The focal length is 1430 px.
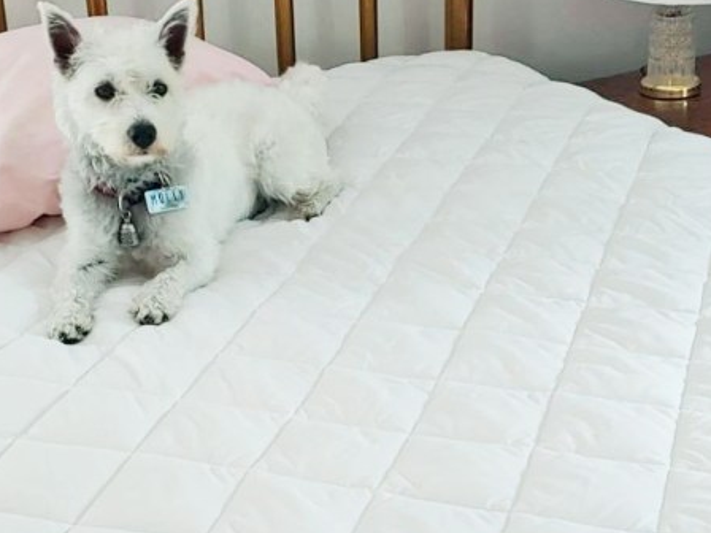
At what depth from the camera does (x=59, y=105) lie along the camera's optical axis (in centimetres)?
166

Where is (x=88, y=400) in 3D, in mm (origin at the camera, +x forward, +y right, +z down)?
(1422, -267, 134)

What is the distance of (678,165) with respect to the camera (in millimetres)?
2038

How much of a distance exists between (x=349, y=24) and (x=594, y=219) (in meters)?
1.00

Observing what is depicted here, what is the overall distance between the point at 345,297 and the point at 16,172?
0.49 m

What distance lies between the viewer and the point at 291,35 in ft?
8.17

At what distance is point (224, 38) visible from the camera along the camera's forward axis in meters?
2.59

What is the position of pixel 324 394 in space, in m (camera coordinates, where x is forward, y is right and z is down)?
(1.43, -0.03, 0.13)

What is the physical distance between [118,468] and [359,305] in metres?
0.42

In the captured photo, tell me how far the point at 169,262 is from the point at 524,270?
43 cm

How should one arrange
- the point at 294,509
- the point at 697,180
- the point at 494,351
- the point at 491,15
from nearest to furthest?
the point at 294,509, the point at 494,351, the point at 697,180, the point at 491,15

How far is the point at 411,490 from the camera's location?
49.4 inches

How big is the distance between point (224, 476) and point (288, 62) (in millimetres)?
1349

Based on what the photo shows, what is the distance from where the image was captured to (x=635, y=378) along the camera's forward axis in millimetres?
1446

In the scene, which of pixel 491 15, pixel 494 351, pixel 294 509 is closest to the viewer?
pixel 294 509

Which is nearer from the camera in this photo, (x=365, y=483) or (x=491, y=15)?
(x=365, y=483)

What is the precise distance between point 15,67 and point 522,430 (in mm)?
992

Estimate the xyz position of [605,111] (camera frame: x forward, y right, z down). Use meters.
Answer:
(2.25, 0.39, -0.24)

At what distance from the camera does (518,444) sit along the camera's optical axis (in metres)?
1.33

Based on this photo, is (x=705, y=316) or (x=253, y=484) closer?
(x=253, y=484)

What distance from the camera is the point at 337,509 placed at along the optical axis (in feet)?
4.04

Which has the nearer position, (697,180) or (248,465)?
(248,465)

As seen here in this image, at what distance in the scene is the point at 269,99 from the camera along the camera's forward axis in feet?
6.61
